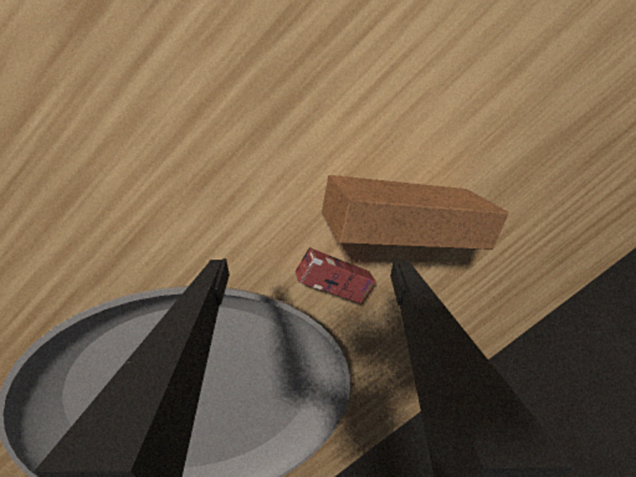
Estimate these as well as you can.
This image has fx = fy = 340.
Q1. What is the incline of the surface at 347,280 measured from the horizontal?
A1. Roughly 1 degree.

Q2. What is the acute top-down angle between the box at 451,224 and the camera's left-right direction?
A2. Roughly 10 degrees.

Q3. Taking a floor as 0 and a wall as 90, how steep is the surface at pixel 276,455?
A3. Roughly 32 degrees.

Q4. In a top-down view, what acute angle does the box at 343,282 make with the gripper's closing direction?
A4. Roughly 29 degrees.

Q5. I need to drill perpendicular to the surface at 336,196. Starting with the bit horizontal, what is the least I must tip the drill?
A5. Roughly 0 degrees.

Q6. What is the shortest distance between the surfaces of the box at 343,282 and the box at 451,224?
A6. Roughly 2.6 centimeters.

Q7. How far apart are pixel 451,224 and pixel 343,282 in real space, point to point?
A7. Roughly 8.1 centimeters.

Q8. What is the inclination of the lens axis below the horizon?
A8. Roughly 59 degrees.

